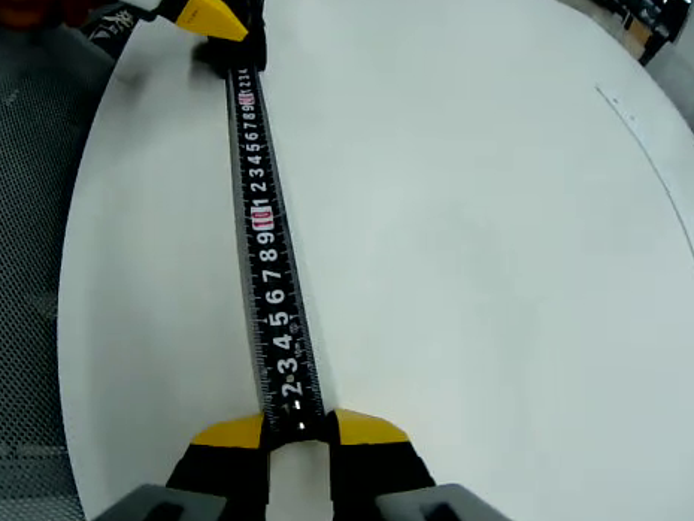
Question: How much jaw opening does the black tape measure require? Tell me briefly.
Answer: About 24 mm across.

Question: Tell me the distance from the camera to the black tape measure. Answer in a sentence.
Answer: That's 122 mm.

